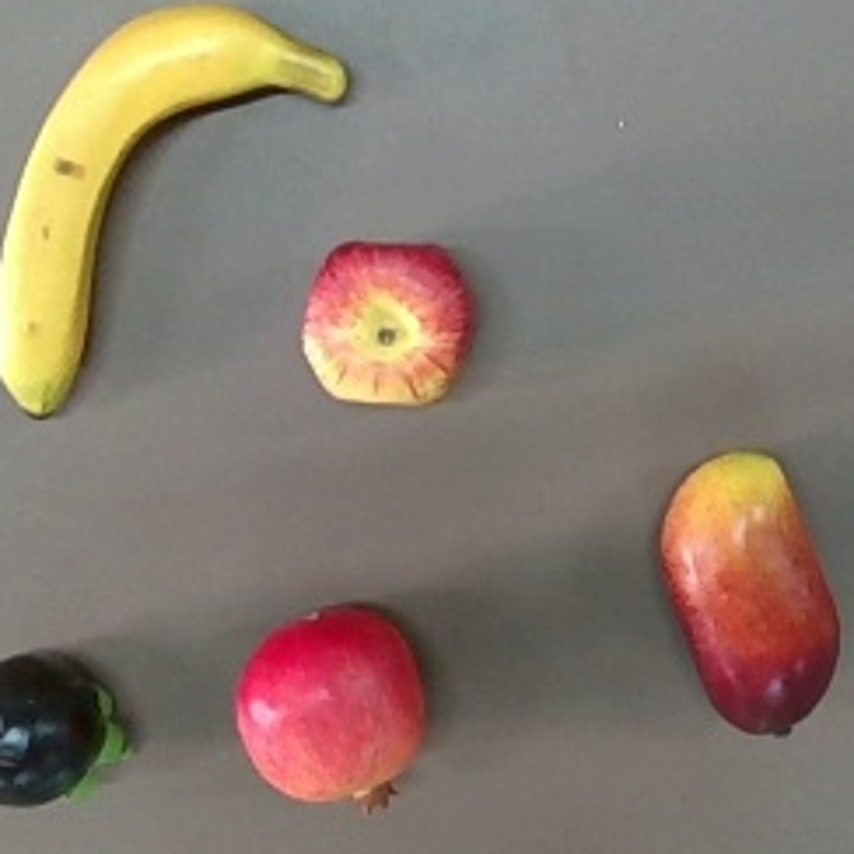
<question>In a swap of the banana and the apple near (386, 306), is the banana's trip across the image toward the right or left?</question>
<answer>right</answer>
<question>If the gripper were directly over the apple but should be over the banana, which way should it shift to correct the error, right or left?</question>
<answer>left</answer>
